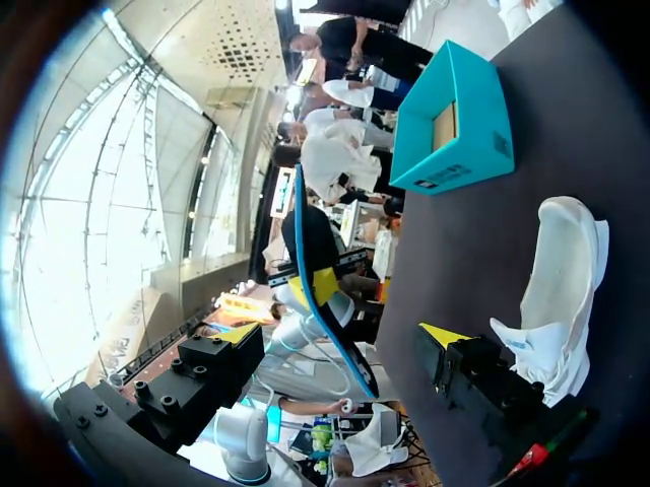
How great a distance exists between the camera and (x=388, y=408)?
1253 millimetres

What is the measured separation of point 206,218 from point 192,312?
9.175 feet

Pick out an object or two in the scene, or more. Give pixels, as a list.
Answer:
- insole (308, 270)
- shoe (564, 284)

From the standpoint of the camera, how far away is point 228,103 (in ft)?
15.223

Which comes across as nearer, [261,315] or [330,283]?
[330,283]

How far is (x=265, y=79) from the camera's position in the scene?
4621 mm

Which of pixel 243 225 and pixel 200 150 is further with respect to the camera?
pixel 243 225

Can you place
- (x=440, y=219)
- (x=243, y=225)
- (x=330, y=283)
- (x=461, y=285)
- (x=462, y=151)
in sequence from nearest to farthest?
(x=330, y=283), (x=462, y=151), (x=461, y=285), (x=440, y=219), (x=243, y=225)

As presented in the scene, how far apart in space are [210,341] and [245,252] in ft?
26.056

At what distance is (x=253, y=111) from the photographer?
5168 mm

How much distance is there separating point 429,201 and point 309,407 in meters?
0.964

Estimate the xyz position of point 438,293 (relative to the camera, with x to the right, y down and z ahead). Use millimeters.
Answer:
(254, 114, 505)

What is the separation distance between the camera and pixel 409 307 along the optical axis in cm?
65.7

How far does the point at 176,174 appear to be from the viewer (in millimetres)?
3989

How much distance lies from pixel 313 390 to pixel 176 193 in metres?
5.655

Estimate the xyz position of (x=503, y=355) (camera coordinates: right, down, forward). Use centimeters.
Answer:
(27.0, 17.5, 24.4)

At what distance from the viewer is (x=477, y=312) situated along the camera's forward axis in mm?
343

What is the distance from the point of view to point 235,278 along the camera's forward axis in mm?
6814
